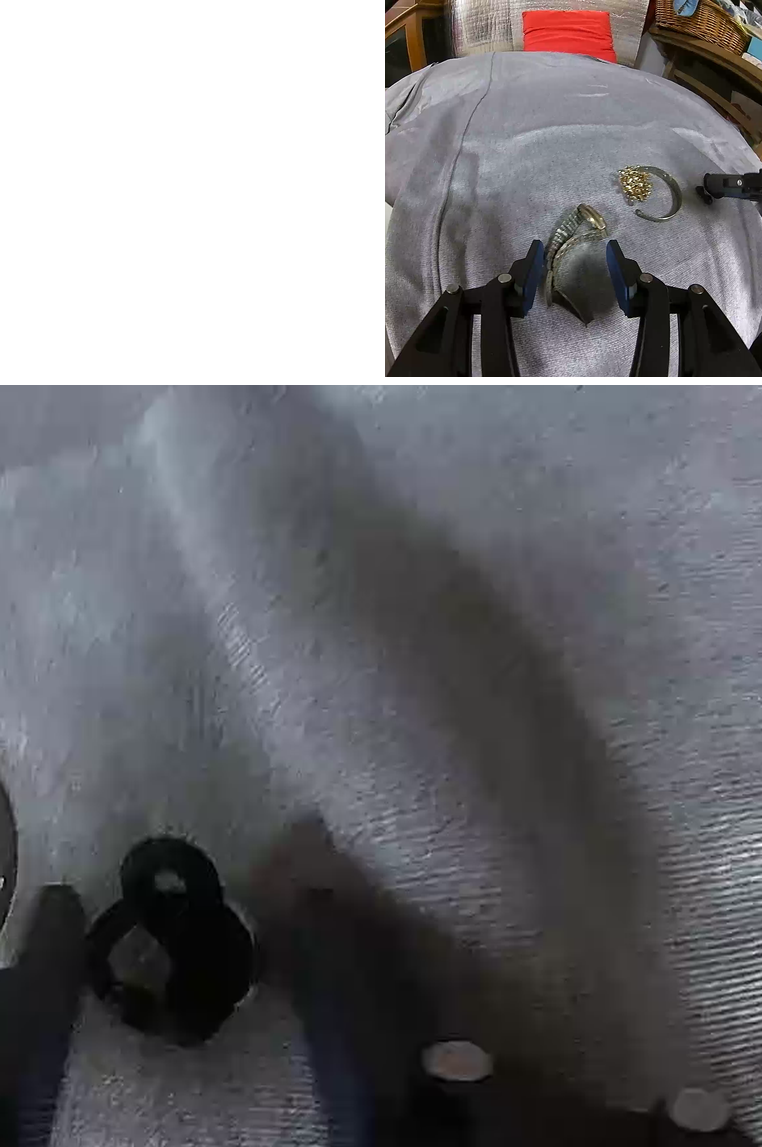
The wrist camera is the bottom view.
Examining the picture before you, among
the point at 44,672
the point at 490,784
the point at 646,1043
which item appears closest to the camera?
the point at 646,1043

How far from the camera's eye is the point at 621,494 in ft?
0.463

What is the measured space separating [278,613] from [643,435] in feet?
0.266

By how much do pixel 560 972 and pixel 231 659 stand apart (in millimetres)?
84

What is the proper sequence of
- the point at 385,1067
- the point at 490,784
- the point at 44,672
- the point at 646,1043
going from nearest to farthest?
1. the point at 385,1067
2. the point at 646,1043
3. the point at 490,784
4. the point at 44,672

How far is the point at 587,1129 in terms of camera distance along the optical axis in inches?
3.14

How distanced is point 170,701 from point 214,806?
25 mm

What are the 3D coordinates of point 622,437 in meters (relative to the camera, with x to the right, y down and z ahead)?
(0.050, -0.061, 0.144)

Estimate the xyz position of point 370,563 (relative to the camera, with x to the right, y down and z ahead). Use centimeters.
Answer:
(-0.1, -3.8, 15.0)

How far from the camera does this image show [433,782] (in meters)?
0.132

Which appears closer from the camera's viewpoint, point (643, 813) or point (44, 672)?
point (643, 813)

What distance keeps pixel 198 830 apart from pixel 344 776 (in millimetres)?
29

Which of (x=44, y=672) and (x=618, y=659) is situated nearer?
(x=618, y=659)

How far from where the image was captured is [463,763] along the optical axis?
0.433 feet

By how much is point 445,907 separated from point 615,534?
7.2cm

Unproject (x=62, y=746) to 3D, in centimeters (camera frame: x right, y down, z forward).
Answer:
(-6.6, -0.4, 15.9)

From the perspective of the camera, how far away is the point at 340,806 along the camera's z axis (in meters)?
0.135

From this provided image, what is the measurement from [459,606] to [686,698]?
1.71 inches

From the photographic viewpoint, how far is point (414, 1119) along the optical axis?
7.9 cm

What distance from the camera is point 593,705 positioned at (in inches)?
5.12

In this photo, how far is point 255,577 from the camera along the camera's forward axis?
0.157 meters

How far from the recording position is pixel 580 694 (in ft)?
0.430

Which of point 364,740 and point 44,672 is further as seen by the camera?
point 44,672
